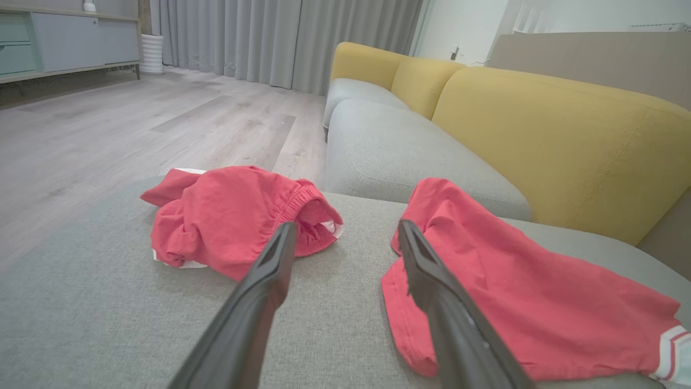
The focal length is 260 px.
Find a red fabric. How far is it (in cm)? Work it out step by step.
Location: (227, 206)
Endpoints: (153, 226), (340, 218)
Apparent size = √((340 − 153)² + (226 − 218)²) = 187 px
Real size ≈ 18.6 cm
Distance = focal length × real size ÷ apparent size = 260 × 18.6 ÷ 187 = 25.9 cm
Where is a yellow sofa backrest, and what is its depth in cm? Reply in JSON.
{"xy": [586, 142], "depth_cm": 66.8}
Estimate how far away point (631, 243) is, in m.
0.72
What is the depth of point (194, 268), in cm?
26.0
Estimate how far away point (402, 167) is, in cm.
71.4
